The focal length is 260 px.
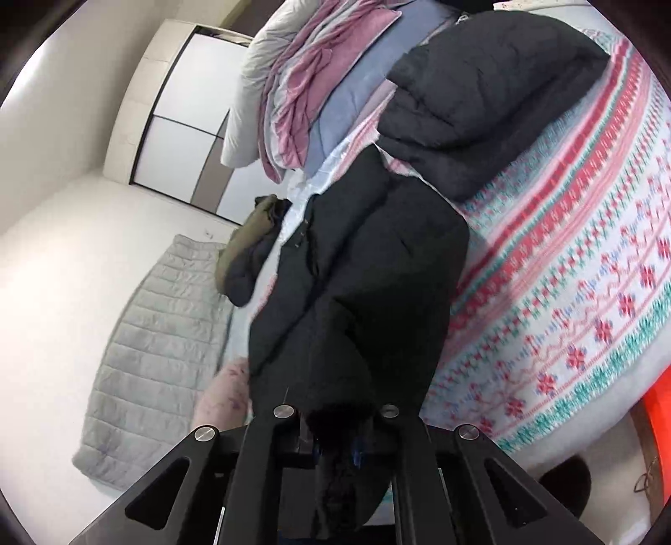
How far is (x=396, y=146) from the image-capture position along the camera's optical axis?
0.35 metres

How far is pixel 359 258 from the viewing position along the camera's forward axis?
381 millimetres

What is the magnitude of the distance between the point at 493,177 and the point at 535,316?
5.92 inches

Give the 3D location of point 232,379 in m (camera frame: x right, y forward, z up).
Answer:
(-0.306, 0.695, -0.264)

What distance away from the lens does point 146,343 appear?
3.204 ft

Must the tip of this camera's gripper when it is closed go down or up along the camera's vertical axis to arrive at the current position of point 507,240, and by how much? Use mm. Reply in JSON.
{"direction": "up", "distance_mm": 81}

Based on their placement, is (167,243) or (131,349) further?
(167,243)

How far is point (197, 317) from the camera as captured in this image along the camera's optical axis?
123.3 centimetres

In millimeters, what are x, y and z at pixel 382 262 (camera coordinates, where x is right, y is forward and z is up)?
(60, 327, 36)

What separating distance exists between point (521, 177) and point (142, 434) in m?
1.26

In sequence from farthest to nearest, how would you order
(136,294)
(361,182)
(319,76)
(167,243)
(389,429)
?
(167,243) → (136,294) → (319,76) → (361,182) → (389,429)

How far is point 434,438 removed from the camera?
0.231ft

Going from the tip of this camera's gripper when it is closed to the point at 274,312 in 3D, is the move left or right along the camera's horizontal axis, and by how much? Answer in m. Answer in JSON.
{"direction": "left", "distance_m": 0.141}

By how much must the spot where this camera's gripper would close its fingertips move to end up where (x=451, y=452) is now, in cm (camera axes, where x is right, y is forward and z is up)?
(3.4, -6.6, -1.4)

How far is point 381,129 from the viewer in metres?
0.37

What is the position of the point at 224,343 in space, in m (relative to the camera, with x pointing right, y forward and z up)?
(-0.561, 1.210, -0.268)

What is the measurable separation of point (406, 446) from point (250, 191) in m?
2.36

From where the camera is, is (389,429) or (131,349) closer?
(389,429)

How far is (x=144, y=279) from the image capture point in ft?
3.96

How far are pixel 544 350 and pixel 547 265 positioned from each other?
0.07 metres

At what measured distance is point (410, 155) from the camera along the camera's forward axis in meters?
0.31

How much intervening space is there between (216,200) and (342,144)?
182.8 centimetres

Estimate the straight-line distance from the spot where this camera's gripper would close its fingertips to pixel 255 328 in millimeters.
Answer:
578

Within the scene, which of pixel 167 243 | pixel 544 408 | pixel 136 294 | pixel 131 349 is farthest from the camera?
pixel 167 243

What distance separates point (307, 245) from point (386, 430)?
1.669ft

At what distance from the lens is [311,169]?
2.642 feet

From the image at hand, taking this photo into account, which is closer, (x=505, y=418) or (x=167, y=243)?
(x=505, y=418)
